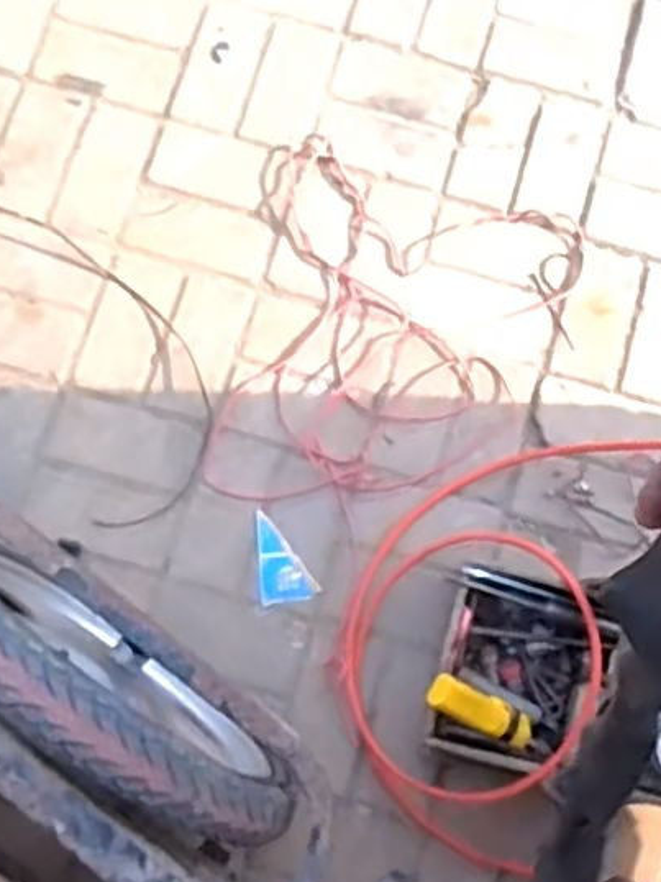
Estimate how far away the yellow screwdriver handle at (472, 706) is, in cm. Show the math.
Edge pixels: (428, 687), (531, 734)
Real size ≈ 13.1 cm
Apparent size = √((531 − 428)² + (734 − 687)²) = 113 px
Focal length ≈ 960 px
Distance from the camera = focal length × real size / apparent size = 960 × 13.1 / 113 = 111.3 cm
